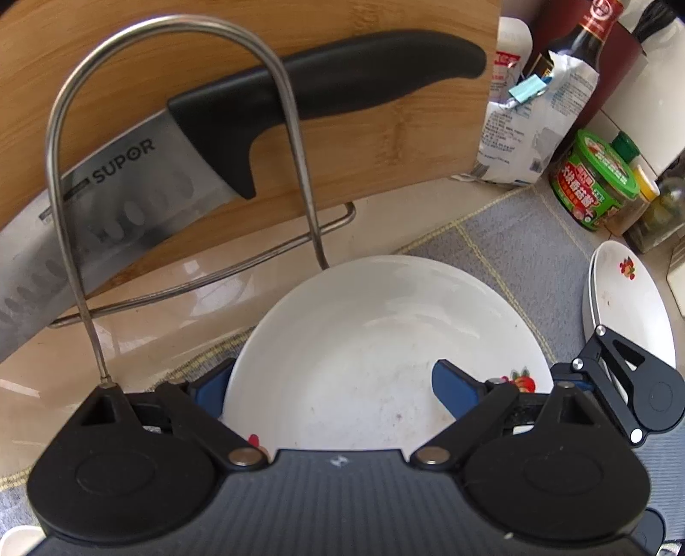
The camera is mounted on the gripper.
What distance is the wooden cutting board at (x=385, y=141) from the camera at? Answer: 13.6 centimetres
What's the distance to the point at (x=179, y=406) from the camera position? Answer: 7.6 centimetres
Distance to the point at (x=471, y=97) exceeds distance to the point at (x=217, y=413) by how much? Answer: 3.7 centimetres
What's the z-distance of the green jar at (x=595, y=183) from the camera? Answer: 24.4 centimetres
